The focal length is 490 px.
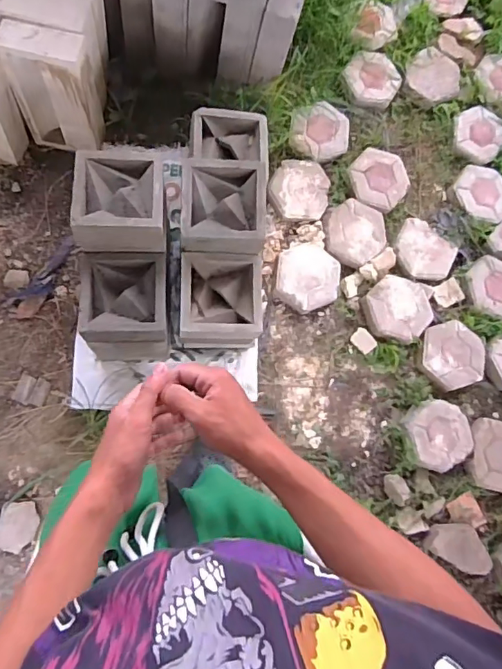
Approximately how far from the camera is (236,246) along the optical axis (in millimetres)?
1145

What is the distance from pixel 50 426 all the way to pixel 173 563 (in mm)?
1125

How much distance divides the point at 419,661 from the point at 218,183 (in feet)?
3.383

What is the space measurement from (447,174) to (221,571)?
1594mm

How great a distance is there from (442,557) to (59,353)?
47.70 inches

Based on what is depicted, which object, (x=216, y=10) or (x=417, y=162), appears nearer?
(x=216, y=10)

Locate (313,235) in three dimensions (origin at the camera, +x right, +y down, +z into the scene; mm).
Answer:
(192, -309, 1514)

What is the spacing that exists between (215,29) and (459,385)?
1.232 m

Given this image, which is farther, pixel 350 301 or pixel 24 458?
pixel 350 301

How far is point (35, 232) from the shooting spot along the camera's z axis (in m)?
1.418

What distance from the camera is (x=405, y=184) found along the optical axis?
1.562 metres

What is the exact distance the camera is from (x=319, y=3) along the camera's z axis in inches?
57.89

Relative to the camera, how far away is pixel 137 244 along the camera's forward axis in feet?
3.607

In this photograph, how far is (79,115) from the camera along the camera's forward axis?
128.8 cm

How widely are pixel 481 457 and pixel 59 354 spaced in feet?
4.057

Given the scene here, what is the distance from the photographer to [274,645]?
295 millimetres

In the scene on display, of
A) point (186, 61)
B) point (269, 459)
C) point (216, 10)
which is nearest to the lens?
point (269, 459)

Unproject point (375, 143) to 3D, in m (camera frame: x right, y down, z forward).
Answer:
(0.410, -0.632, 1.600)

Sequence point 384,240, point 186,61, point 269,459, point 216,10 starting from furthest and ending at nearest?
point 384,240
point 186,61
point 216,10
point 269,459

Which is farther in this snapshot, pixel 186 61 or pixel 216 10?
pixel 186 61

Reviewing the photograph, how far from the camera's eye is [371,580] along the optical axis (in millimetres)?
432

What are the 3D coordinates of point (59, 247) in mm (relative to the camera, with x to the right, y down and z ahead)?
(-564, -259, 1423)

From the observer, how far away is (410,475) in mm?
1444
